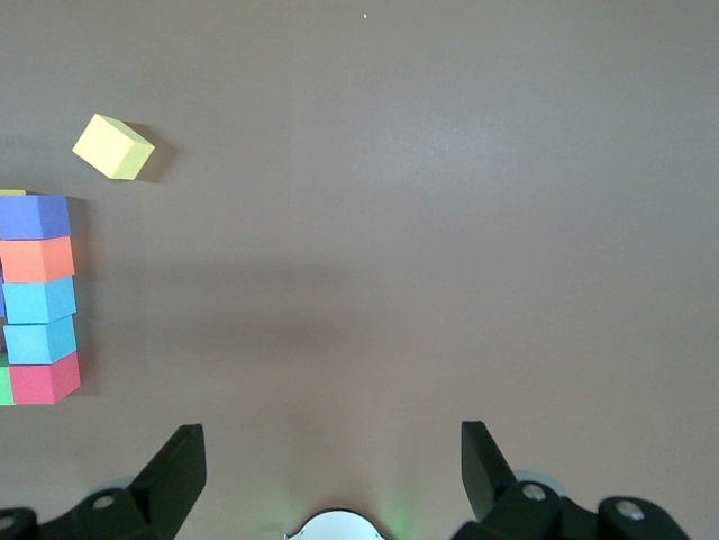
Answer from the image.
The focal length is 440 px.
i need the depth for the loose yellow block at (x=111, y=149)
57.3 cm
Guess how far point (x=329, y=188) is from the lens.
64.1 cm
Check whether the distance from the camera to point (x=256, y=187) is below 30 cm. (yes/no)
no
